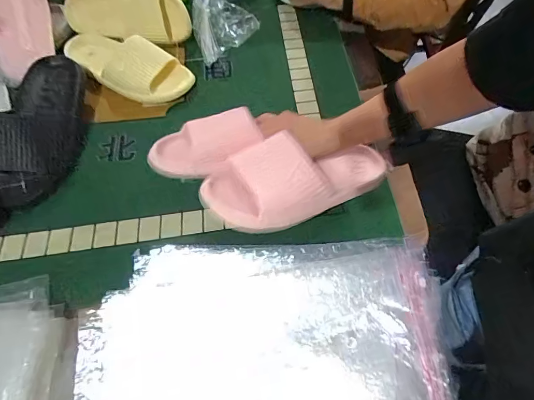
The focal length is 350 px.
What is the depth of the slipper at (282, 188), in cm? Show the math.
Opposite edges: (218, 219), (371, 147)
True size across the line of sight ~ 21.8 cm
Apparent size = sqrt((371 - 218)**2 + (219 - 147)**2) = 169 px
Distance from the camera = focal length * true size / apparent size = 350 * 21.8 / 169 = 45.1 cm
